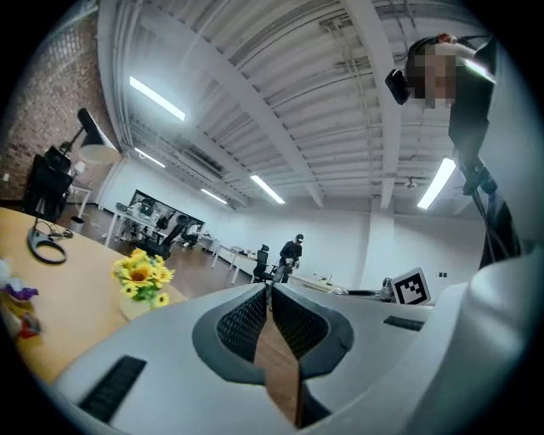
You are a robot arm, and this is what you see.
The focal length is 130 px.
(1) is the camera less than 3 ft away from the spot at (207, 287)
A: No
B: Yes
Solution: A: No
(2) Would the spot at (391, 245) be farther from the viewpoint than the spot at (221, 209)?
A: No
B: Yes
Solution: A: No
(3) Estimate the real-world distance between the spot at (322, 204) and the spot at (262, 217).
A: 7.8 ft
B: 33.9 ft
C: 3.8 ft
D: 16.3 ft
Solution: A: 7.8 ft
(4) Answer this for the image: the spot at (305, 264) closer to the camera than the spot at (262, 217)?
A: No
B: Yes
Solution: B: Yes
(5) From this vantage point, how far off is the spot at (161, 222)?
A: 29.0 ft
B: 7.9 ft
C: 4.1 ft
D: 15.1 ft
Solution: D: 15.1 ft
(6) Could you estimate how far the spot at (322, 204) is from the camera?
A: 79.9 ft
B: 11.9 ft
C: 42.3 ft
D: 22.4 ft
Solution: B: 11.9 ft
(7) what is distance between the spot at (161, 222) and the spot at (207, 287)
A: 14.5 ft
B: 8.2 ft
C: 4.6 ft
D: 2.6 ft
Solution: A: 14.5 ft
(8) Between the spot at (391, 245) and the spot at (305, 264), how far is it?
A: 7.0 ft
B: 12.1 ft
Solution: A: 7.0 ft
